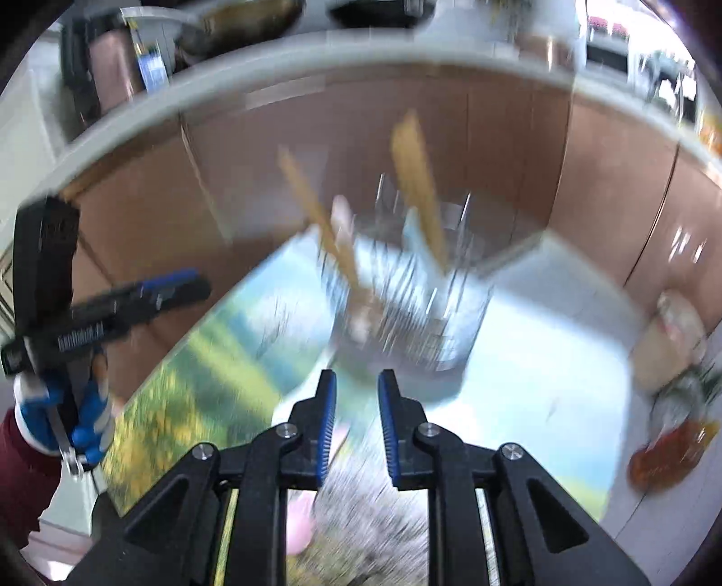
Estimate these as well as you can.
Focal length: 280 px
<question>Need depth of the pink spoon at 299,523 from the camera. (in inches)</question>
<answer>Looks like 7.7 in.</answer>
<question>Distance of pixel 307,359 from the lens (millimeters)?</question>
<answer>About 338 mm.</answer>
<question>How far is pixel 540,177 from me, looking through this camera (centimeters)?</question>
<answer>Roughly 75.5 cm from the viewpoint.</answer>
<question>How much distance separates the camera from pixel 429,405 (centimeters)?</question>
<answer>About 27.9 cm.</answer>
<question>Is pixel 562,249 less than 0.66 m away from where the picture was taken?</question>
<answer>No.</answer>
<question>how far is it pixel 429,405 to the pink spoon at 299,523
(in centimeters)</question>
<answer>Around 18.4 cm, point to point.</answer>
